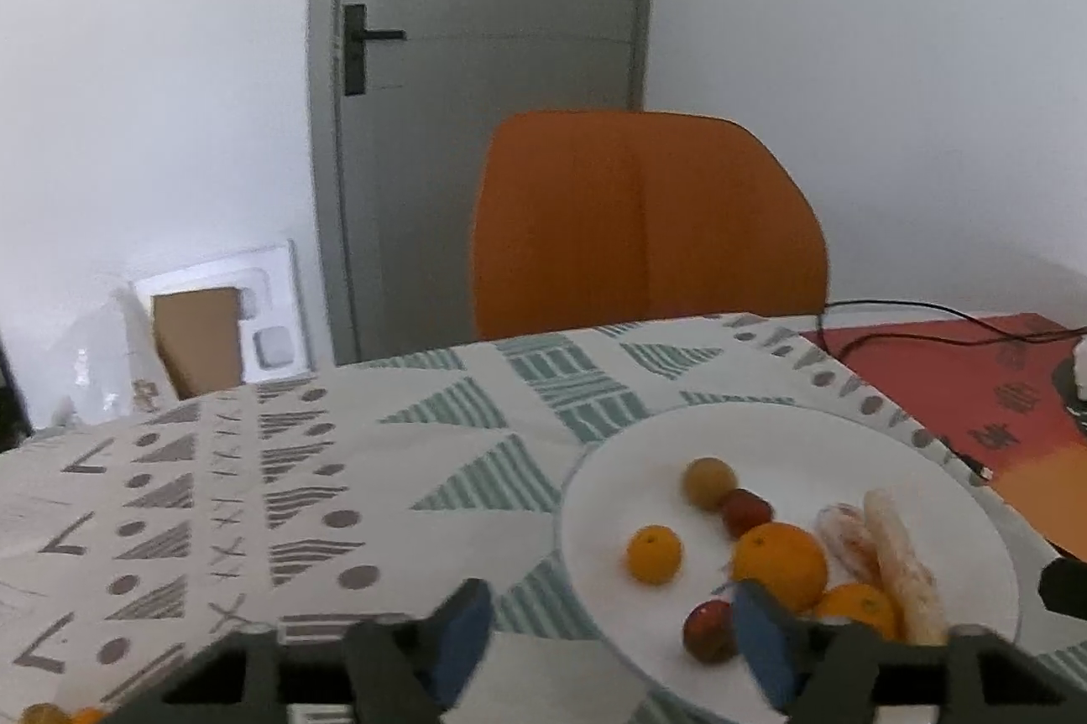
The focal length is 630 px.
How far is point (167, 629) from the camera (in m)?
0.218
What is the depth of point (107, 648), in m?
0.201
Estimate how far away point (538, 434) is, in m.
0.365
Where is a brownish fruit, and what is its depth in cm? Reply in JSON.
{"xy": [708, 631], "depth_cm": 22.6}
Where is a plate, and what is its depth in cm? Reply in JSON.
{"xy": [796, 456], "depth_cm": 32.9}
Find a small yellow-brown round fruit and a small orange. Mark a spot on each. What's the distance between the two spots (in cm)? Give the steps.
Small yellow-brown round fruit: pixel (708, 479), depth: about 30.7 cm
Small orange: pixel (778, 555), depth: about 24.3 cm
Difference in the image plane: about 3.4 cm
Depth difference = 30.7 - 24.3 = 6.4 cm
Total distance = sqrt(difference in the image plane^2 + depth difference^2) = sqrt(3.4^2 + 6.4^2) = 7.2 cm
